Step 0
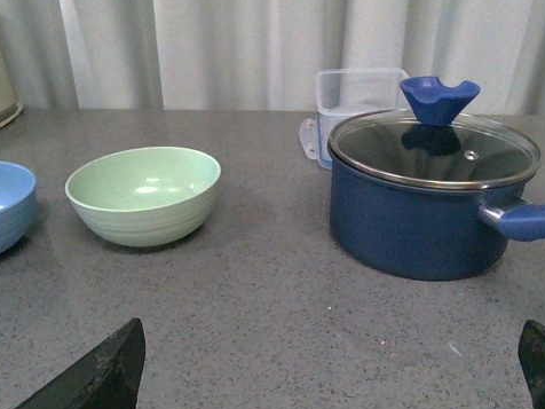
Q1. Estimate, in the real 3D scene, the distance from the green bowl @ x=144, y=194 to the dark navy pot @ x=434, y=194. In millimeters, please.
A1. 290 mm

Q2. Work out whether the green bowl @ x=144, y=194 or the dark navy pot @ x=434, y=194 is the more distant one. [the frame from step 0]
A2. The green bowl

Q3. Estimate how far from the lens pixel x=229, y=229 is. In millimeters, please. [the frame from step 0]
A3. 436 mm

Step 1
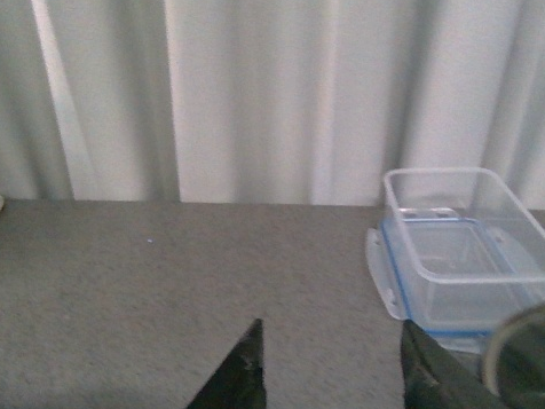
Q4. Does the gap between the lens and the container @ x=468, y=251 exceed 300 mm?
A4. Yes

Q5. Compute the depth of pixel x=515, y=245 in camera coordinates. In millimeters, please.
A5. 455 mm

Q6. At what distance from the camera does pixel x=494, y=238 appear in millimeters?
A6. 506 mm

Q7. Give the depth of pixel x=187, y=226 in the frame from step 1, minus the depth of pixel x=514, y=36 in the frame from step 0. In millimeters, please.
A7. -97 mm

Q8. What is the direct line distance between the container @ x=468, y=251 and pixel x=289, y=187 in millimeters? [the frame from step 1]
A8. 245 mm

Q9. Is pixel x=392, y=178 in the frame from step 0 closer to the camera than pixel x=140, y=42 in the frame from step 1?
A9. Yes

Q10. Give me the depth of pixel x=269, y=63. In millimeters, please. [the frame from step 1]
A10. 553 mm

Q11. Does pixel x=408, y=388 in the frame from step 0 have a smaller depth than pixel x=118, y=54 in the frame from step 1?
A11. Yes

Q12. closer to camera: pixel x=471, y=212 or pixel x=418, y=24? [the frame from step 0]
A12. Pixel x=471, y=212

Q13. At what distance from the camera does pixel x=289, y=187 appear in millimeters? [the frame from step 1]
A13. 628 mm

